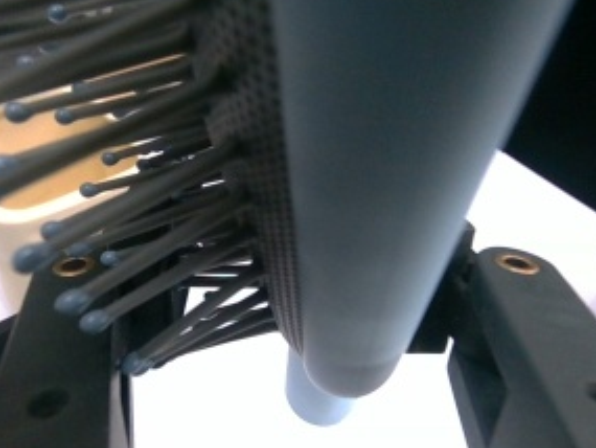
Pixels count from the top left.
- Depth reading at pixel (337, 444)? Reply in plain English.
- Its depth is about 26.0 cm.
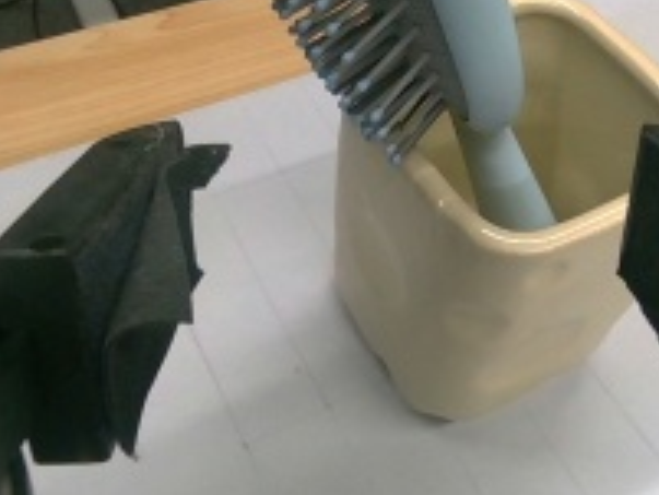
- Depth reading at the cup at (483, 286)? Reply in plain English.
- Its depth is about 16.6 cm.
